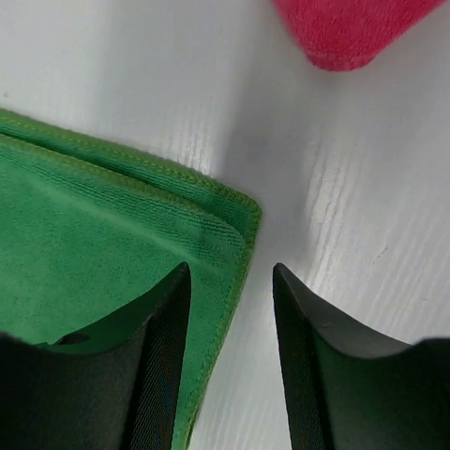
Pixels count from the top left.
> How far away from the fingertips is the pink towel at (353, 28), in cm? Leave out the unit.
10.3
